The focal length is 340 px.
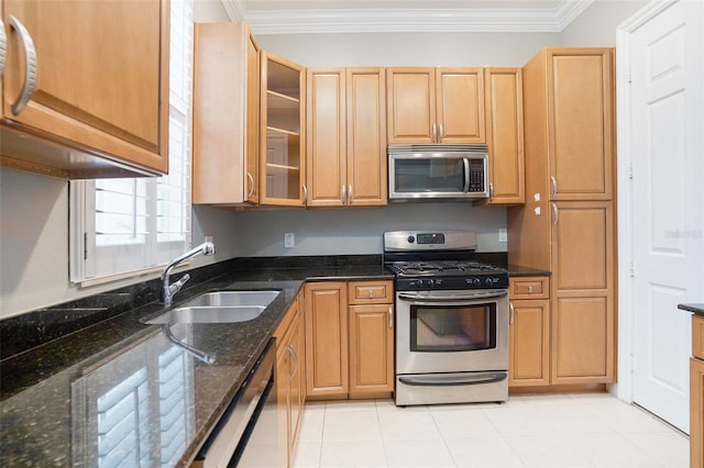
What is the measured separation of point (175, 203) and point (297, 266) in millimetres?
1232

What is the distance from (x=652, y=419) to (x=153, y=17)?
3171mm

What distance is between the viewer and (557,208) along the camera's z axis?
234cm

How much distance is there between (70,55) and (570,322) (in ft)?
9.28

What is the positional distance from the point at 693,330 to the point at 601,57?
6.44ft

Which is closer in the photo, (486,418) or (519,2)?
(486,418)

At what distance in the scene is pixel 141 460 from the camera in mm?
465

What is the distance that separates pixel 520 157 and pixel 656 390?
1736 mm

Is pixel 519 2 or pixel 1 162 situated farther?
pixel 519 2

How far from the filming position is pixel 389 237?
2.80 m

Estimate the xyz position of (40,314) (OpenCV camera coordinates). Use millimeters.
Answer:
(-876, 227, 951)

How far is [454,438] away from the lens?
192 cm

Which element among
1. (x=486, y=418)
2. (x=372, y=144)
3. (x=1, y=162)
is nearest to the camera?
(x=1, y=162)

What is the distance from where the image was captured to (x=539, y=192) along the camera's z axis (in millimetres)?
2432

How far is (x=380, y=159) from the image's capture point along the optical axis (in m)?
2.56

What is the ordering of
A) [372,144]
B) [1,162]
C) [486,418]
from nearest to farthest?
1. [1,162]
2. [486,418]
3. [372,144]

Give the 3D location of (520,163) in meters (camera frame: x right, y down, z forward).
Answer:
(1.29, -0.54, 2.59)

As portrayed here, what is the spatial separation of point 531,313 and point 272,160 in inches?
82.2

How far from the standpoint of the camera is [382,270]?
253cm

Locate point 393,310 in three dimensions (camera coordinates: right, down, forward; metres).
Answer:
(0.28, 0.52, 2.29)

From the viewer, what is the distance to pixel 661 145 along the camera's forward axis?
2.04 meters

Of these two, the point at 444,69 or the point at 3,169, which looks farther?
the point at 444,69

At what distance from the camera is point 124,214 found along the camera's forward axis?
135 centimetres
